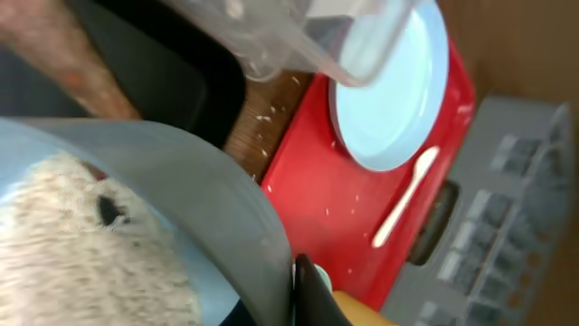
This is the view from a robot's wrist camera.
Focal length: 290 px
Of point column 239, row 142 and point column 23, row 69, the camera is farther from point column 239, row 142.
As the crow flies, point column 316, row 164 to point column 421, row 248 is 30.6 cm.
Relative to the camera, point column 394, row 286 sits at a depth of 47.5 cm.
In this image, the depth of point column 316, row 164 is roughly 28.8 cm.
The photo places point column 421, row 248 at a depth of 48.3 cm.
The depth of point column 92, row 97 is 14.8 cm.
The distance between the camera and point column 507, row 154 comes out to 43.6 cm.
